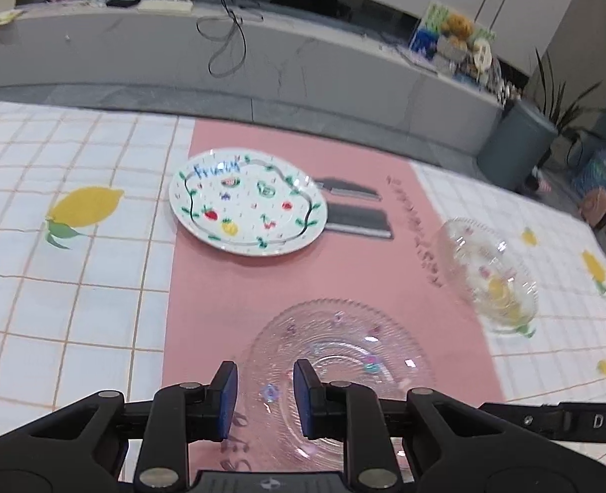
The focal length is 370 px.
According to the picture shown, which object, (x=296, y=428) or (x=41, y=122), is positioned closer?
(x=296, y=428)

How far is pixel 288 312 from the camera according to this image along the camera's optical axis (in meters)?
0.280

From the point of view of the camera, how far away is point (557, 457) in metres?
0.054

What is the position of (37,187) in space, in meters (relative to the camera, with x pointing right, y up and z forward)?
(-0.248, 0.062, 0.284)

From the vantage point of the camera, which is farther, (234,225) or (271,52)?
(271,52)

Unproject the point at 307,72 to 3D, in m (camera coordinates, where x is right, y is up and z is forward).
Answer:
(0.028, 0.659, 1.308)

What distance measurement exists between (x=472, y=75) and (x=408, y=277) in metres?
1.558

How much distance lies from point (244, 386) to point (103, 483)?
19.0 cm

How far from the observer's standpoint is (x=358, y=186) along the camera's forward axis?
16.52 inches

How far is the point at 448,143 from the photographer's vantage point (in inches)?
63.58

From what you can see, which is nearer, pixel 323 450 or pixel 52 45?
pixel 323 450

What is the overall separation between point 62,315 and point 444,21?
5.747 ft

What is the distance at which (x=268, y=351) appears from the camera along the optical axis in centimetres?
25.3

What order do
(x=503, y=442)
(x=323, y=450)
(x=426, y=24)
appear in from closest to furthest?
(x=503, y=442), (x=323, y=450), (x=426, y=24)

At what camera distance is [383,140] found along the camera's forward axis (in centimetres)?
144.9

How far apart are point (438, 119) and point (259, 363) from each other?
61.40 inches

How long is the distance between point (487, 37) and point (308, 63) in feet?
3.042

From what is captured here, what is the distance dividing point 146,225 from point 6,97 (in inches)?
52.84

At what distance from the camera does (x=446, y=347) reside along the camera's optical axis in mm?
306

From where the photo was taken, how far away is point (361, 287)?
0.320m

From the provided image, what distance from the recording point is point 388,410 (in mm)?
94

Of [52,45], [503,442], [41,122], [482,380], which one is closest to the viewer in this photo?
[503,442]

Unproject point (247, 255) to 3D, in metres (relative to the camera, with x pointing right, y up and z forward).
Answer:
(-0.046, -0.007, 0.305)
